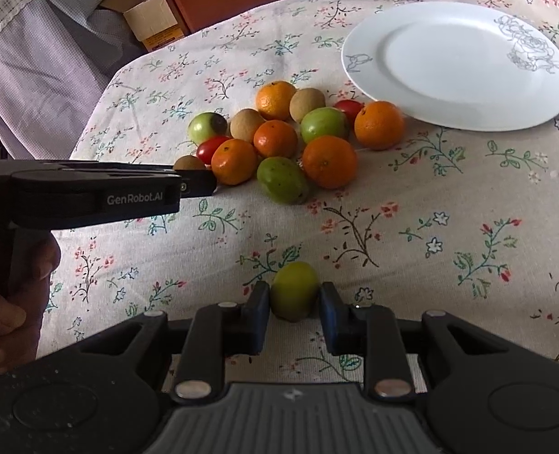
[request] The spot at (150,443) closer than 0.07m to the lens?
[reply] yes
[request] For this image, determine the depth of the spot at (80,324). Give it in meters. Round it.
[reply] roughly 0.22m
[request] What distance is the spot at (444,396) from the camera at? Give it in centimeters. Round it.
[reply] roughly 5cm
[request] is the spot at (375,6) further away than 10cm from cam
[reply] yes
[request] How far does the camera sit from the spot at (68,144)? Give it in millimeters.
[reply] roughly 587mm
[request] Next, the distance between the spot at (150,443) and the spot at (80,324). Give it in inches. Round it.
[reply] roughly 9in
